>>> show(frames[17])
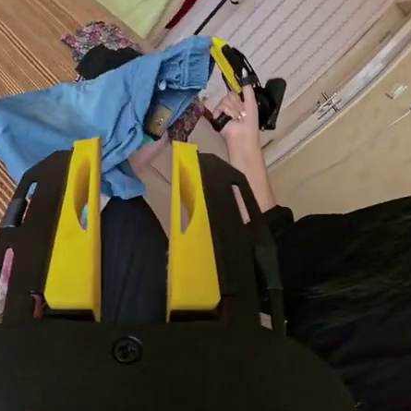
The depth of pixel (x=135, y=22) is 1.58 m.
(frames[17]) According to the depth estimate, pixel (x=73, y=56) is 0.63 m from the camera.
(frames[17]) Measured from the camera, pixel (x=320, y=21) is 1.74 m away.
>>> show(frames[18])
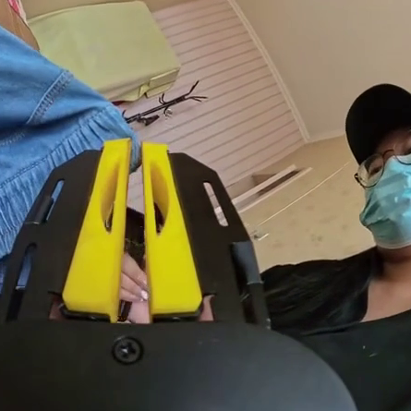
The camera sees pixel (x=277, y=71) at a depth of 3.06 m.
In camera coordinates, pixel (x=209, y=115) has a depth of 2.74 m.
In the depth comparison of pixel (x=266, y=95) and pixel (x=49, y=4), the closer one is pixel (x=49, y=4).
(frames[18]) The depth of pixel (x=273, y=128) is 3.09 m.
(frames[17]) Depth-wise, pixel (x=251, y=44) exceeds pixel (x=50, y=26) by 1.33 m.
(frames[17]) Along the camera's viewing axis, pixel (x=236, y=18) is 1.82 m out.
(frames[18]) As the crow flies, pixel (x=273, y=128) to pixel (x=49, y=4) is 2.80 m.
